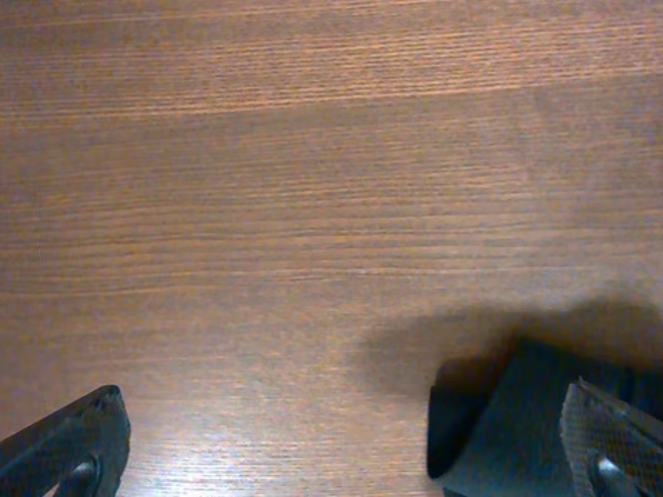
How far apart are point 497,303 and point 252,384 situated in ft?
0.524

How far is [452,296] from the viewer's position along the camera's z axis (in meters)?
0.265

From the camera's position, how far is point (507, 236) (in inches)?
10.17

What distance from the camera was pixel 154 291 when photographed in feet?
0.939

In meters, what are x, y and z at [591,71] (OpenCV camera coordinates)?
(0.146, -0.099, 0.244)

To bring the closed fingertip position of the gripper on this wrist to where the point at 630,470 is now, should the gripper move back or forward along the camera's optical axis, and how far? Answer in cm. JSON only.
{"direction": "back", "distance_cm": 2.4}

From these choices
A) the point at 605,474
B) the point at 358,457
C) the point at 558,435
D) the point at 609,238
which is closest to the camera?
the point at 605,474

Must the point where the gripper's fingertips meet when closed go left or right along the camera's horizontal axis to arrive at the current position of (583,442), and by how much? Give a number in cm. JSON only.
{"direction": "right", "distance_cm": 4.7}

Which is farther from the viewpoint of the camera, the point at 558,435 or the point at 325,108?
the point at 325,108

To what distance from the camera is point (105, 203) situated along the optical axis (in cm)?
28.4

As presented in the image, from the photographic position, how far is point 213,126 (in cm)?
27.2

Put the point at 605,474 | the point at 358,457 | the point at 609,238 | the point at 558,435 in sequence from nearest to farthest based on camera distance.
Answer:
the point at 605,474 < the point at 558,435 < the point at 609,238 < the point at 358,457

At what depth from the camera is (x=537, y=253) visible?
0.257m

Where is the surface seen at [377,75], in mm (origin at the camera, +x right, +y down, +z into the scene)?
(27, -100, 258)

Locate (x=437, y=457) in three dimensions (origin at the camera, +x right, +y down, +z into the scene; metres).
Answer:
(0.057, 0.112, 0.237)

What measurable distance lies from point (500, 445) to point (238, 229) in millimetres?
188

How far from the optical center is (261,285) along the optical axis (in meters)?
0.278

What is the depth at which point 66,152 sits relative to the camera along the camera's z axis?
0.284 metres

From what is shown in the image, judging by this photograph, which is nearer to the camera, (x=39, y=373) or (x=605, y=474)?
(x=605, y=474)

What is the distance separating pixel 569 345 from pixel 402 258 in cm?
11.2

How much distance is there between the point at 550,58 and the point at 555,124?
37 mm

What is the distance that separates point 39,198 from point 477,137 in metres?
0.273

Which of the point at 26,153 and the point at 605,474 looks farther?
the point at 26,153

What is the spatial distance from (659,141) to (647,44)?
54 mm

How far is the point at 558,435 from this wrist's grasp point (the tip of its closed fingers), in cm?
17.8

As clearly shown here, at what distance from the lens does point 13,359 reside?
302 mm

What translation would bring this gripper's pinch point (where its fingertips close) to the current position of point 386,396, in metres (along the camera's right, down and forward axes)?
(0.031, 0.058, 0.181)
